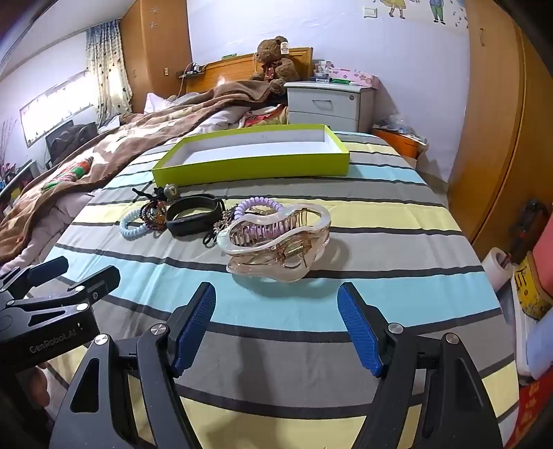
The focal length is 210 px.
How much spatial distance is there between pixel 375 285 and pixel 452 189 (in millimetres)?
1357

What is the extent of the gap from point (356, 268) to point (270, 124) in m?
1.03

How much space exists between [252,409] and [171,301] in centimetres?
10.1

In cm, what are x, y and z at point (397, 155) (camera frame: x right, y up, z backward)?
(22.7, 14.2, -32.9)

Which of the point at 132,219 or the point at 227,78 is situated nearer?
the point at 132,219

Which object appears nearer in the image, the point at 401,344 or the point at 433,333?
the point at 401,344

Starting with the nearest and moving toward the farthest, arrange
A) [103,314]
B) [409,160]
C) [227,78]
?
[103,314]
[409,160]
[227,78]

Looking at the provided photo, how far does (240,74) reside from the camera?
1.43 meters

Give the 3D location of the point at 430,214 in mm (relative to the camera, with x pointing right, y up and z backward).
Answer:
(184, 21, -203)

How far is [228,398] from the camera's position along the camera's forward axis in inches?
3.77

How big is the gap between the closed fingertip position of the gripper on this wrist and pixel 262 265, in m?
0.02

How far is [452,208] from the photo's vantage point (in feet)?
3.00

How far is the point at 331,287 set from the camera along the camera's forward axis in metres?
0.15

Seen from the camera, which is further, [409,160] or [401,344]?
[409,160]

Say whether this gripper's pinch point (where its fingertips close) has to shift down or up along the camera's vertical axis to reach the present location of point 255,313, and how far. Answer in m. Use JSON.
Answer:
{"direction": "down", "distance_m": 0.020}

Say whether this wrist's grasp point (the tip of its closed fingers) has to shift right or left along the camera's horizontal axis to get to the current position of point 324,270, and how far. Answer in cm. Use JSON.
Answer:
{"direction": "right", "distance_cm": 3.8}

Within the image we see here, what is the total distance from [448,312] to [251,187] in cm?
25.1

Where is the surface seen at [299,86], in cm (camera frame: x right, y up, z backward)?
(12.2, 73.2, -88.4)

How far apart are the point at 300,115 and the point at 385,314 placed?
1102mm

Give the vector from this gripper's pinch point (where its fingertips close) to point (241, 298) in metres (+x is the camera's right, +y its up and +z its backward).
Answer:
(-0.026, -0.012, -0.020)

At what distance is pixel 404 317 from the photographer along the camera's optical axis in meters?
0.12

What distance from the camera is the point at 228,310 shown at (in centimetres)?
14.2

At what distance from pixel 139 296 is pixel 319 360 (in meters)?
0.15

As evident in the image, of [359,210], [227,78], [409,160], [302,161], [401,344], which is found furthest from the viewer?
[227,78]

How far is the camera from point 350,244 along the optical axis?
181 millimetres

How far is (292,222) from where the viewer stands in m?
0.17

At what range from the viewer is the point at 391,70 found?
885mm
